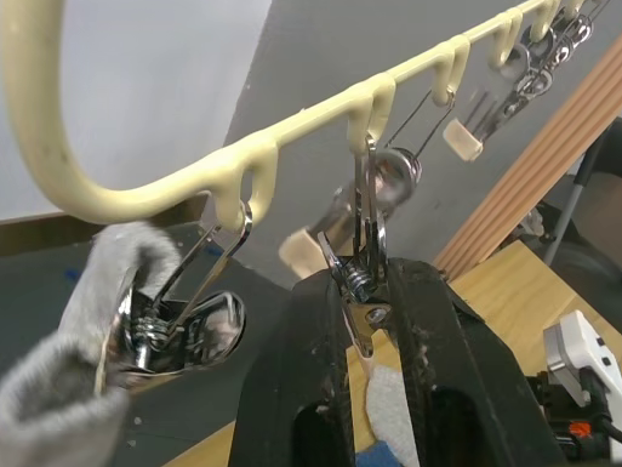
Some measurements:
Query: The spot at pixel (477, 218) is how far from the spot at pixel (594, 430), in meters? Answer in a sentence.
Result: distance from the spot at pixel (594, 430) to the spot at pixel (477, 218) is roughly 0.292 m
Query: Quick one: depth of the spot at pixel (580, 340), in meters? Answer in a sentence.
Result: Relative to the camera, the spot at pixel (580, 340) sits at a depth of 0.252 m.
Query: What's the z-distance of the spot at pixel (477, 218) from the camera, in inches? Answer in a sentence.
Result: Measured from the camera, the spot at pixel (477, 218) is 20.2 in away.
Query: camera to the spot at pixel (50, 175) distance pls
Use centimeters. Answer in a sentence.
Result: The camera is separated from the spot at pixel (50, 175) by 8.8 cm.
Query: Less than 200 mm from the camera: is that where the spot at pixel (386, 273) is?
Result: Yes.
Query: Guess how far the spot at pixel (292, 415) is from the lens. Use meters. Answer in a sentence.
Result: Looking through the camera, the spot at pixel (292, 415) is about 0.065 m away.
